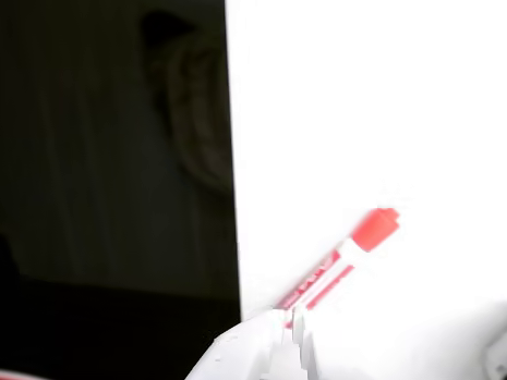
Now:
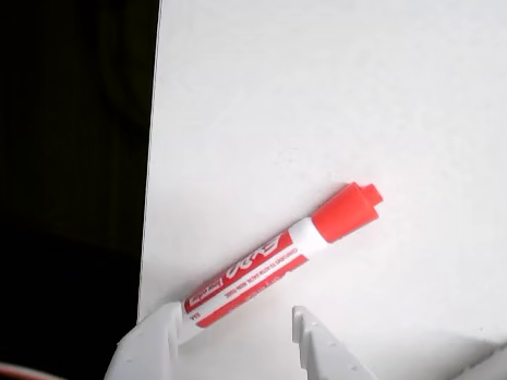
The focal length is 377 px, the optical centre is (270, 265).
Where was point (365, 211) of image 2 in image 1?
[388, 226]
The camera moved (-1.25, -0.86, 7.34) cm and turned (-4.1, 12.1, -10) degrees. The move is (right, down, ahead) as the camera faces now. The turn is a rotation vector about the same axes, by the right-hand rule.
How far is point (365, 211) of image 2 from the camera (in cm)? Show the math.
Same point in image 1: (388, 226)
Lens distortion: small
Without the rotation = (388, 226) rotated by (4.1, -12.1, 10) degrees = (313, 214)
Shift in x = 313 - 365 = -52 px
Pixels from centre = 313 - 270 = 43 px
Depth = (focal length * move right - pixels from centre * move ahead) / shift = (377 * (-1.25) - 43 * 7.34) / (-52) = (-471.25 - 315.62) / (-52) = -786.87 / (-52) = 15.1 cm
